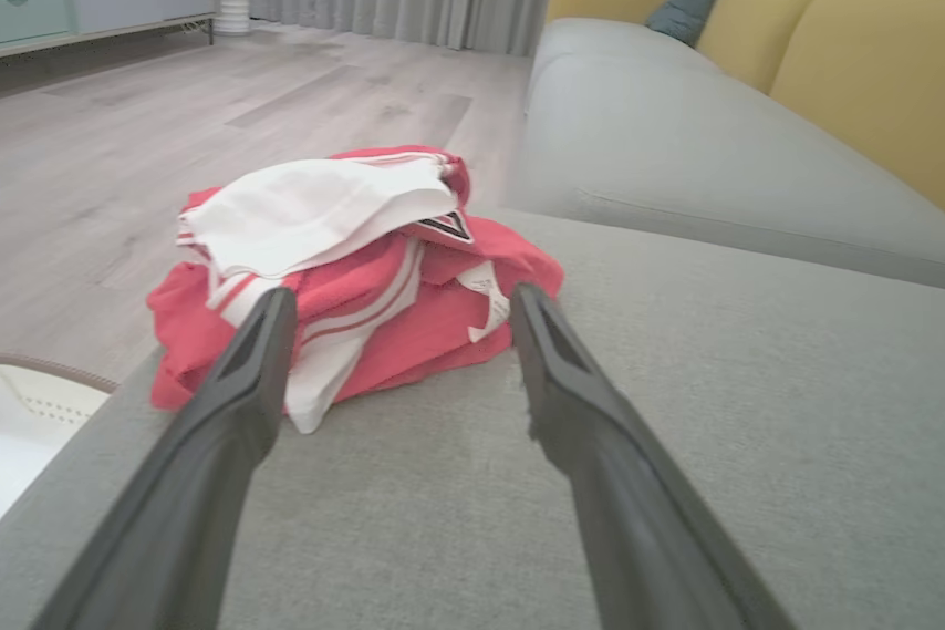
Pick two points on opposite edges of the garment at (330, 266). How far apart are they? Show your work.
Real size ≈ 12.2 cm
Endpoints: (292, 162), (376, 389)
Size in the image = √((376 − 292)² + (389 − 162)²) = 242 px
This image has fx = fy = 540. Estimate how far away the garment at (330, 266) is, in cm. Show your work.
Distance = focal length × real size ÷ size in the image = 540 × 12.2 ÷ 242 = 27.2 cm
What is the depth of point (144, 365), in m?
0.300
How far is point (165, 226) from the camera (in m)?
1.176
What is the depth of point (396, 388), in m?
0.287
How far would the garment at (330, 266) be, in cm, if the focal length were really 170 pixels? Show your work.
Distance = focal length × real size ÷ size in the image = 170 × 12.2 ÷ 242 = 8.6 cm
